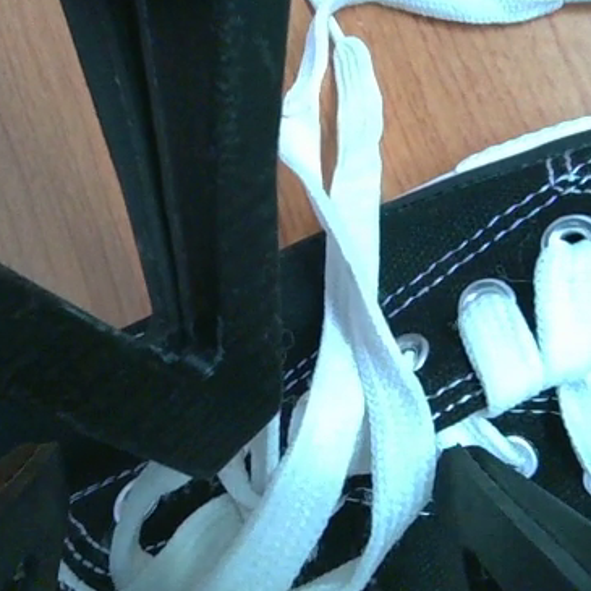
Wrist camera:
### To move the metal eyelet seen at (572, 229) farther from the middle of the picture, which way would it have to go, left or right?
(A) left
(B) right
(B)

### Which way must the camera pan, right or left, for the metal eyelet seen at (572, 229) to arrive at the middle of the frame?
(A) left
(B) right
(B)

